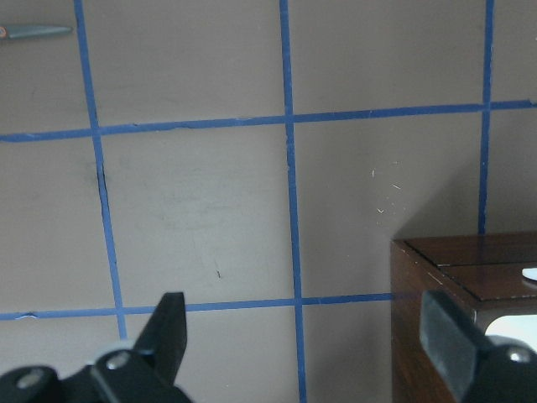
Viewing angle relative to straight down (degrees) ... 11
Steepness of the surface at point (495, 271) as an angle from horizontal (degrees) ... 89
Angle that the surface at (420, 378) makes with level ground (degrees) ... 88
